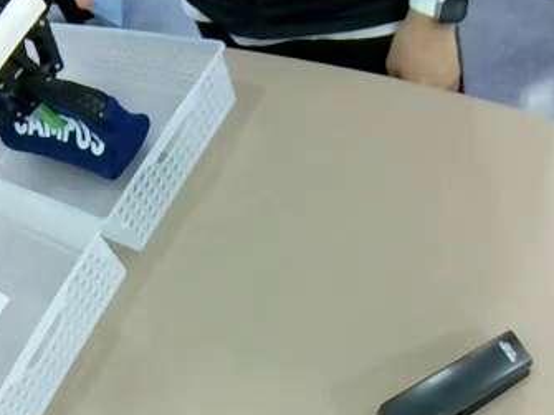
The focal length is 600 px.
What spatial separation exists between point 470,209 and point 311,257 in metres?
0.140

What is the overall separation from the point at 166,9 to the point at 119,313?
2.034m

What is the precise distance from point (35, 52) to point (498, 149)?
1.463 ft

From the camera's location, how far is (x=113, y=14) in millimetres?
2150

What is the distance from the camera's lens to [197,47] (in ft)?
1.870

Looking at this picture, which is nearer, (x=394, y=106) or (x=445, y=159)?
(x=445, y=159)

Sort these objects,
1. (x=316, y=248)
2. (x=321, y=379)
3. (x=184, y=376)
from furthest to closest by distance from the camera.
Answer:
1. (x=316, y=248)
2. (x=184, y=376)
3. (x=321, y=379)

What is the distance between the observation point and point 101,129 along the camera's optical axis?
53.6 centimetres

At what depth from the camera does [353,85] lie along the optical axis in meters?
0.587

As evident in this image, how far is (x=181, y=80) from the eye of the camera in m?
0.624

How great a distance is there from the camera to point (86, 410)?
1.554ft

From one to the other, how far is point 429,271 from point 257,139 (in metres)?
0.215

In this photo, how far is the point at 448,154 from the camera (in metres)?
0.518

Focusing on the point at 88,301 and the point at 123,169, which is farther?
the point at 123,169

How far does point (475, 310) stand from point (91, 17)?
2.114 m

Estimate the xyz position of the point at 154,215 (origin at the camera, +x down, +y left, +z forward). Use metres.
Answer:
(0.007, 0.112, 0.546)

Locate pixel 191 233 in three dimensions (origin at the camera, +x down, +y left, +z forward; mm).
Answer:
(24, 78, 543)

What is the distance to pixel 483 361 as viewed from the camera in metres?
0.379

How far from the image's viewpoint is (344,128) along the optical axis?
561 mm

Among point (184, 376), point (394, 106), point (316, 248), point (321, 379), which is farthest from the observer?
point (394, 106)

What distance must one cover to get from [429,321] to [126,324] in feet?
0.848

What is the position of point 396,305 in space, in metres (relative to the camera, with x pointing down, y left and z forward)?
(0.074, -0.094, 0.459)

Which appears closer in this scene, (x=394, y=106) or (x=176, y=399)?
(x=176, y=399)
